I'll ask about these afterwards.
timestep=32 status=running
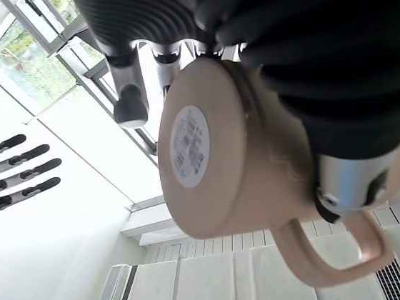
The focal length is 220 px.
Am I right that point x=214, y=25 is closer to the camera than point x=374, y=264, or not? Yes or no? Yes
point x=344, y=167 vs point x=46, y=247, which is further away Point x=46, y=247
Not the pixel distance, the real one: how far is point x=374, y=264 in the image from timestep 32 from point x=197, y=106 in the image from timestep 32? ~10.7 centimeters
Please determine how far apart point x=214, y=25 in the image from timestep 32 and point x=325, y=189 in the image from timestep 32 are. ~6.7 centimeters
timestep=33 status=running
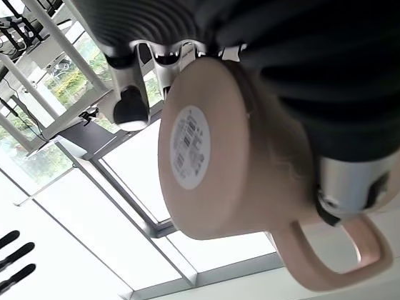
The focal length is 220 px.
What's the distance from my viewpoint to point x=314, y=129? ~6.4 centimeters
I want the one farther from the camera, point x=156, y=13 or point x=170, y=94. Point x=170, y=94
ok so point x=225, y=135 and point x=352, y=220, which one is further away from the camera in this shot Point x=352, y=220
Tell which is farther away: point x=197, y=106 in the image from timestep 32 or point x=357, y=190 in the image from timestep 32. Point x=197, y=106 in the image from timestep 32
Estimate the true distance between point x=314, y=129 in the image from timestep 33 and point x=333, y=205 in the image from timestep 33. ~3.5 centimeters
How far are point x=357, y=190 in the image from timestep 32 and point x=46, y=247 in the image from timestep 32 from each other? ~288.4 centimeters
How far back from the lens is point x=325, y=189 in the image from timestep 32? ~8.1 centimeters
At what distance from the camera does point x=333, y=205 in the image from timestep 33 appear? ~8.1 centimeters
